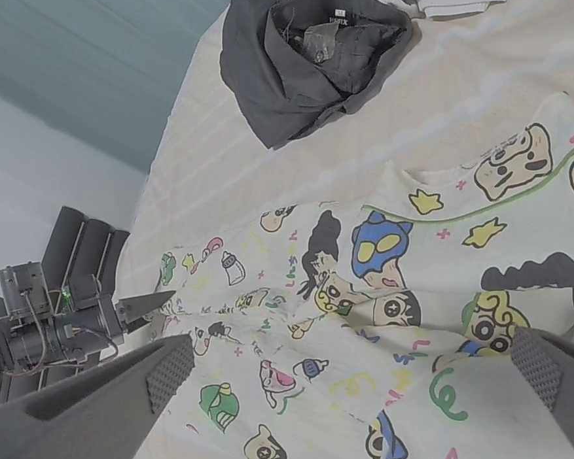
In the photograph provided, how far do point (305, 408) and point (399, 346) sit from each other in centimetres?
9.4

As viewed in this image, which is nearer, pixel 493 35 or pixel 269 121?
pixel 493 35

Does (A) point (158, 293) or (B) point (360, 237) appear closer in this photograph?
(B) point (360, 237)

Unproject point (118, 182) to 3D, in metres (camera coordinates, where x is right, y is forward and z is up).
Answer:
(-1.161, 2.234, 0.288)

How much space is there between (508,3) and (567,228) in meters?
0.221

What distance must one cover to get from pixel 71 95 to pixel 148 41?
2.125 ft

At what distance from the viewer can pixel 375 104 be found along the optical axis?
28.9 cm

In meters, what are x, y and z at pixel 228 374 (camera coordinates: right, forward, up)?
(-0.052, 0.289, -0.125)

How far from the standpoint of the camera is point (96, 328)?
0.381 meters

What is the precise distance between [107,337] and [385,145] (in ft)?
1.224

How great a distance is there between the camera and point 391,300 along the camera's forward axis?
0.206m

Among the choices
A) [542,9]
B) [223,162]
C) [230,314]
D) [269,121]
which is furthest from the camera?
[223,162]

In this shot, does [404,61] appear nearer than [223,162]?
Yes

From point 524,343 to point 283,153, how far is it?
13.06 inches

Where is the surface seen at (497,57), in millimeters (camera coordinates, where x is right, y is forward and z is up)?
(153, 196, 123)

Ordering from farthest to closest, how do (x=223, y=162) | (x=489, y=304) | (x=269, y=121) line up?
(x=223, y=162) > (x=269, y=121) > (x=489, y=304)

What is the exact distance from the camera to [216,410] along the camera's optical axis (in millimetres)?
284

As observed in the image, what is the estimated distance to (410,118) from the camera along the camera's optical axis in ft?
0.821

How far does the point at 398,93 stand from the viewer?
27.0cm

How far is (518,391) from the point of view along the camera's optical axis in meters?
0.105

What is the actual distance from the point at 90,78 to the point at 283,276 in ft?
6.556

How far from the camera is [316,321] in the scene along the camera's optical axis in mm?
224

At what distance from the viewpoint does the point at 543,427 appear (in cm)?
9.5
